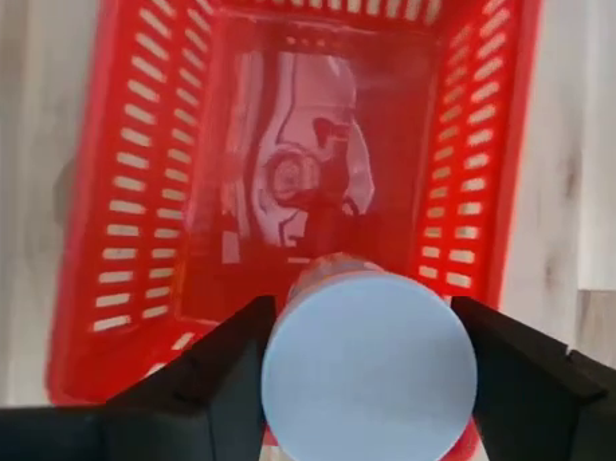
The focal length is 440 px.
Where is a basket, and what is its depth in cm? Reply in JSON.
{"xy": [303, 118], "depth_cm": 16.6}
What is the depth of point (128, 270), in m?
0.136
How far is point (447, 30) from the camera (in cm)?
15.7
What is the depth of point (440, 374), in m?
0.077
